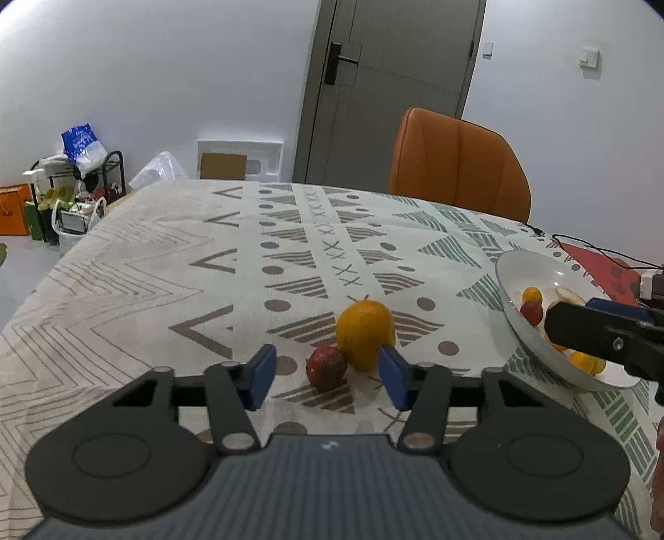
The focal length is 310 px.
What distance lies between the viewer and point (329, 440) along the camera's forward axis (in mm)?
60

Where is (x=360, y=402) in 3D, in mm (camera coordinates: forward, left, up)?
(172, -18, -74)

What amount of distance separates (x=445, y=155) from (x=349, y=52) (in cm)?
99.6

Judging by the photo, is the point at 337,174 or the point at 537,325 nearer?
the point at 537,325

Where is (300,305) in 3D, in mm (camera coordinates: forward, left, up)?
(222, 21, -20)

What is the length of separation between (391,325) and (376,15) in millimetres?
1652

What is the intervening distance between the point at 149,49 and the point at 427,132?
1.472m

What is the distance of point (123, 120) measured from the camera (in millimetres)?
1236

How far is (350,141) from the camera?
1.522 m

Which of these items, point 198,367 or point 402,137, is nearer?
point 198,367

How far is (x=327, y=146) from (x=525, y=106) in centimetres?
102.2

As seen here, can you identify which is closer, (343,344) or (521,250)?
(343,344)

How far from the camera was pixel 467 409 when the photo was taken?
6.82 inches

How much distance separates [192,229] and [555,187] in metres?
1.211

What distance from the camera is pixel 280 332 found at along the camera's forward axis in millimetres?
200

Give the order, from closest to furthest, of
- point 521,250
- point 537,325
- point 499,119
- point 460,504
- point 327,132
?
point 460,504 → point 537,325 → point 521,250 → point 499,119 → point 327,132

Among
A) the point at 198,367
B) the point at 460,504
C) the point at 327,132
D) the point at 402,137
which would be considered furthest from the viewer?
the point at 327,132

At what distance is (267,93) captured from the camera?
1.327 m

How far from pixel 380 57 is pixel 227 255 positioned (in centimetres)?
153.1

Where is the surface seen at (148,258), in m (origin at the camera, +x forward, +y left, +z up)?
(0.244, 0.163, 0.017)

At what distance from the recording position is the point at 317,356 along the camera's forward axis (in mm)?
173

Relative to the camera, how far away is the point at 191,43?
1.090 meters

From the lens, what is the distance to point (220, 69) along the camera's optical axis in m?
1.206
